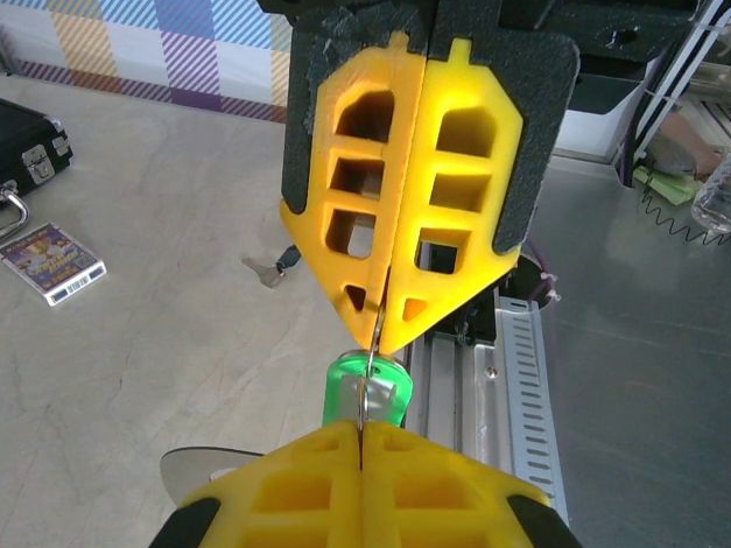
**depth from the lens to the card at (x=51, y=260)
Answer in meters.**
0.437 m.

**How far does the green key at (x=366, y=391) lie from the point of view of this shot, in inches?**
4.0 in.

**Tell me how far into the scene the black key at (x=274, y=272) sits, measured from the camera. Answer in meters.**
0.484 m.

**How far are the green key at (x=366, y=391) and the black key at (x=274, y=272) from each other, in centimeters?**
39.5 cm.

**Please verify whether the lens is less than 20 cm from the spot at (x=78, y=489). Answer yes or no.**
No.

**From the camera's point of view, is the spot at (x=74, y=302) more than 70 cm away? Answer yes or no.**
No.

